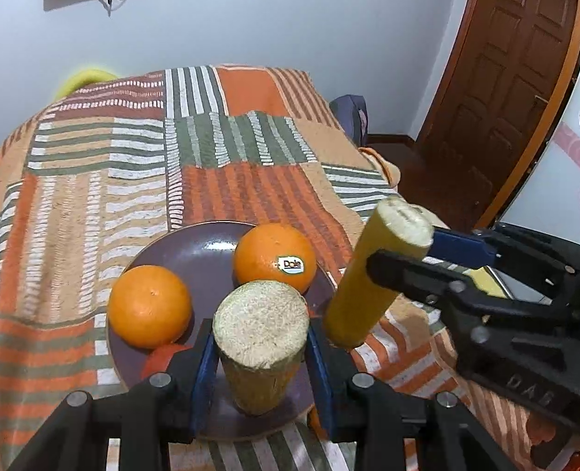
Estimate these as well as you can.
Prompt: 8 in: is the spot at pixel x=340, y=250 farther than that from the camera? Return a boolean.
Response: true

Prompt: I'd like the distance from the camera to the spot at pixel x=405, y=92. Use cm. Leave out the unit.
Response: 172.4

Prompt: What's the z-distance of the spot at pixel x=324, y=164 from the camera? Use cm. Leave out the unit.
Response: 41.7

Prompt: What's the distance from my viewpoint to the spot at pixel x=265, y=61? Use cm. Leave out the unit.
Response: 114.9

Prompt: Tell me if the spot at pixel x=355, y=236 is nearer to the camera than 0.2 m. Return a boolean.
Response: false

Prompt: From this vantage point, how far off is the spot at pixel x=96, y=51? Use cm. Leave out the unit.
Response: 72.7

